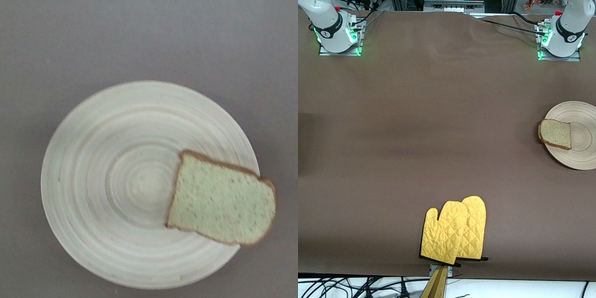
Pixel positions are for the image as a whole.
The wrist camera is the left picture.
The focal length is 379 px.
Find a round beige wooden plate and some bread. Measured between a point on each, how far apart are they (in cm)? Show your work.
Round beige wooden plate: at (116, 186), depth ~ 54.3 cm
Bread: at (220, 200), depth ~ 51.4 cm
Difference in the image plane ~ 14.7 cm
Depth difference = 54.3 - 51.4 = 2.9 cm
Distance = sqrt(difference in the image plane**2 + depth difference**2) = sqrt(14.7**2 + 2.9**2) = 15.0 cm
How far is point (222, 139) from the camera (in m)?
0.508
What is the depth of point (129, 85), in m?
0.478
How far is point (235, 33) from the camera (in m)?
0.495
